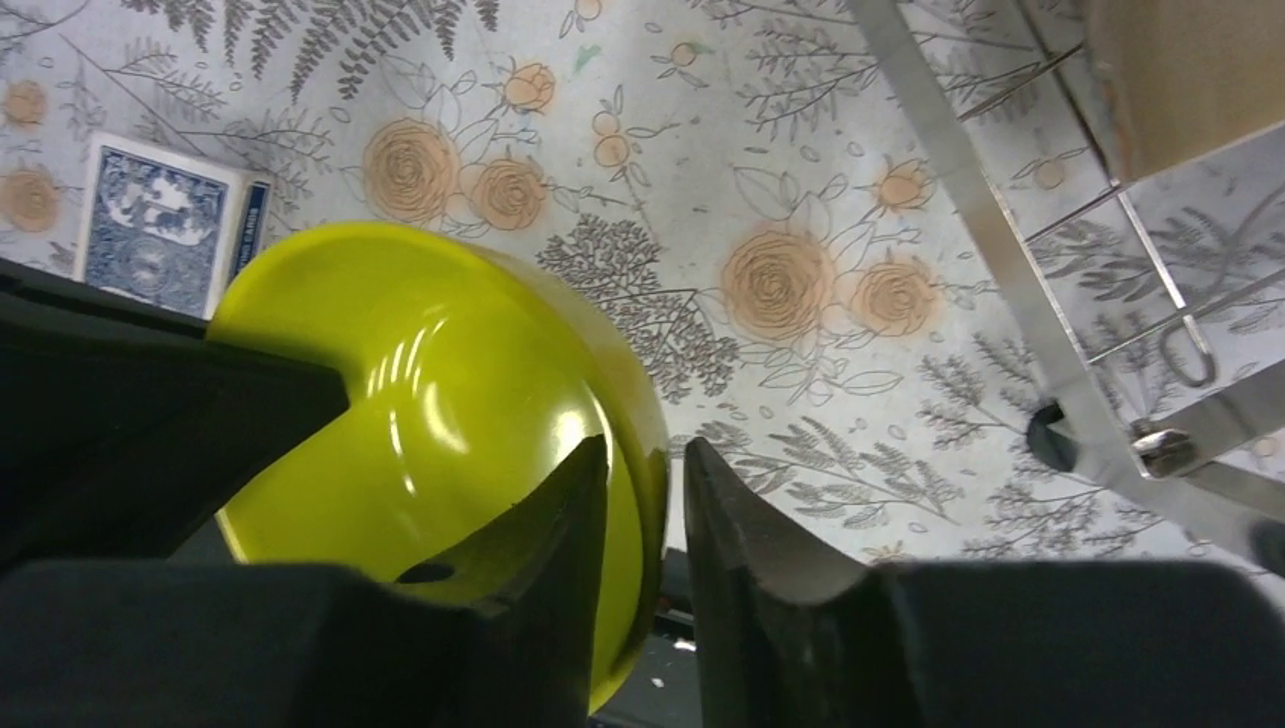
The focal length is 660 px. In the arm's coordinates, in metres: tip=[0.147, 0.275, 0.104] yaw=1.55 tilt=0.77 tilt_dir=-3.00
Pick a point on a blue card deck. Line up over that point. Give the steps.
Blue card deck: at (171, 226)
Going straight down, the gripper lands at: (690, 390)
Error right in the picture ≈ -0.197 m
Error up in the picture ≈ 0.064 m
Picture right, in the arm's axes = (cos(yaw), sin(yaw)) = (cos(1.55), sin(1.55)) = (0.021, 1.000)
Picture up, in the arm's axes = (-sin(yaw), cos(yaw)) = (-1.000, 0.021)
Move = error right × picture right + error up × picture up = -0.197 × (0.021, 1.000) + 0.064 × (-1.000, 0.021) = (-0.068, -0.196) m
Target = tip + move = (0.147, 0.275) + (-0.068, -0.196) = (0.079, 0.079) m
Distance to move = √((-0.068)² + (-0.196)²) = 0.207 m
Already lined up (within 0.02 m)? 0.207 ≥ 0.02, so no
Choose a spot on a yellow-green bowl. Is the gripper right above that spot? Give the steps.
Yellow-green bowl: at (488, 367)
Going straight down, the gripper lands at: (690, 390)
Error right in the picture ≈ -0.043 m
Error up in the picture ≈ 0.017 m
Picture right, in the arm's axes = (cos(yaw), sin(yaw)) = (cos(1.55), sin(1.55)) = (0.021, 1.000)
Picture up, in the arm's axes = (-sin(yaw), cos(yaw)) = (-1.000, 0.021)
Move = error right × picture right + error up × picture up = -0.043 × (0.021, 1.000) + 0.017 × (-1.000, 0.021) = (-0.018, -0.043) m
Target = tip + move = (0.147, 0.275) + (-0.018, -0.043) = (0.129, 0.232) m
Distance to move = √((-0.018)² + (-0.043)²) = 0.047 m
Lined up (within 0.02 m)? 0.047 ≥ 0.02, so no
